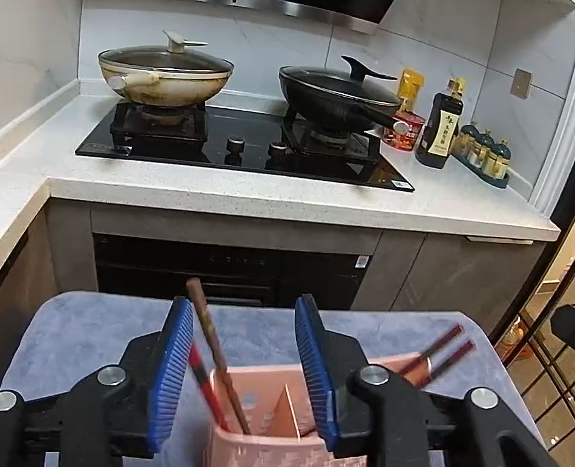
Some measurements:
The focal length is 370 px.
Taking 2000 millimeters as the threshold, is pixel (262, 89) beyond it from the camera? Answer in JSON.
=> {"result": false}
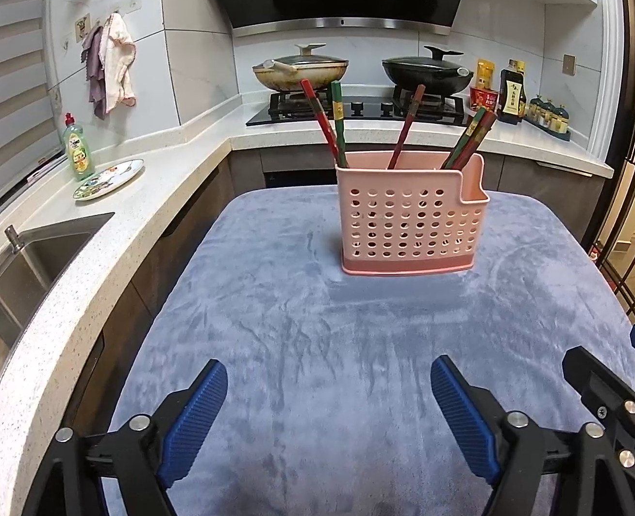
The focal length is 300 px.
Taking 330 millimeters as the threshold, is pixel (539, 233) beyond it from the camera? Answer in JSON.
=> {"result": true}
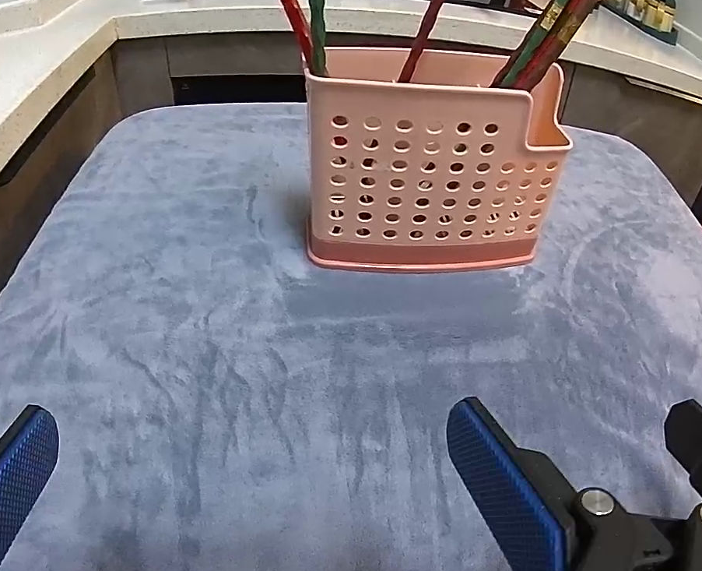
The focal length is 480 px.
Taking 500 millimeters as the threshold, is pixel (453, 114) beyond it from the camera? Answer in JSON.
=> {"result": false}
